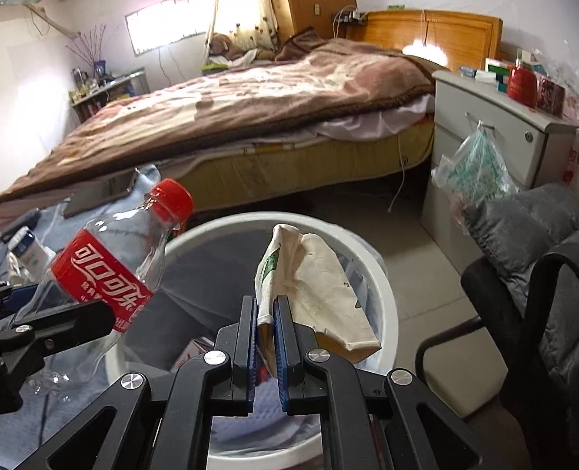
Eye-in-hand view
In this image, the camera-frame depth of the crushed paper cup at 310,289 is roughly 0.145 m.
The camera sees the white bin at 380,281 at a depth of 0.201 m.
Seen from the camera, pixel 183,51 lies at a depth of 2.101 m.
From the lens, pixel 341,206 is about 1.064 m away.
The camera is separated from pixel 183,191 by 0.153 m.
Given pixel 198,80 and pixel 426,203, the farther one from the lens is pixel 198,80.
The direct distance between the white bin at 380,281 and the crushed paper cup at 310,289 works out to 0.083 m.
